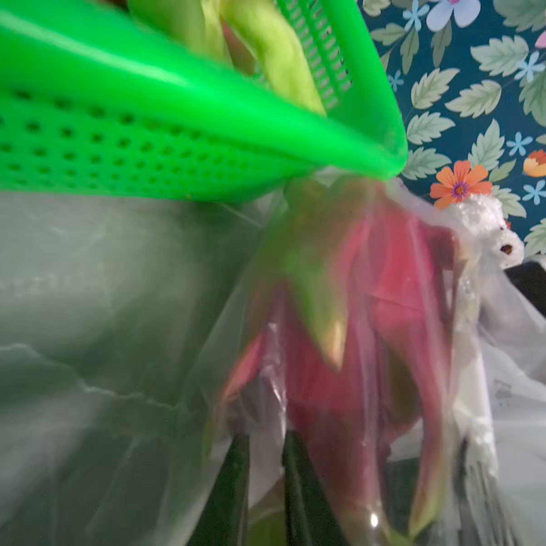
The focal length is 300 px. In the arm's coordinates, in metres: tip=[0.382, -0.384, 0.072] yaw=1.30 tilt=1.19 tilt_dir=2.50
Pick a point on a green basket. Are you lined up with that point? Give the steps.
Green basket: pixel (37, 95)
Going straight down, the gripper lands at: (186, 458)
Error right in the picture ≈ -0.086 m
Error up in the picture ≈ 0.060 m
Picture right, in the arm's axes = (cos(yaw), sin(yaw)) = (cos(1.30), sin(1.30)) = (0.267, 0.964)
Picture up, in the arm's axes = (-sin(yaw), cos(yaw)) = (-0.964, 0.267)
Move = error right × picture right + error up × picture up = -0.086 × (0.267, 0.964) + 0.060 × (-0.964, 0.267) = (-0.081, -0.067) m
Goal = tip + move = (0.382, -0.384) + (-0.081, -0.067) = (0.301, -0.451) m
Distance to move = √((-0.081)² + (-0.067)²) = 0.105 m
Lined up (within 0.02 m)? 0.105 ≥ 0.02, so no
